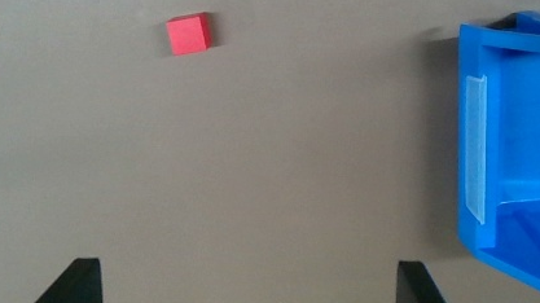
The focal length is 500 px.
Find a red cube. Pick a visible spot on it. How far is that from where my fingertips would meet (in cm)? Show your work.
Where the fingertips would meet: at (248, 293), depth ≈ 16.4 cm
Red cube: at (188, 30), depth ≈ 51.0 cm
Ahead = object depth - fingertip depth = 51.0 - 16.4 = 34.6 cm
Right of the fingertips ≈ -8.2 cm
Down from the fingertips ≈ -13.7 cm
Distance = √(ahead² + right² + down²) = √(34.6² + (-8.2)² + (-13.7)²) = 38.1 cm
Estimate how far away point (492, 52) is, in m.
0.471
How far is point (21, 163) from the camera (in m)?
0.598
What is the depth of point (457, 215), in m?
0.593
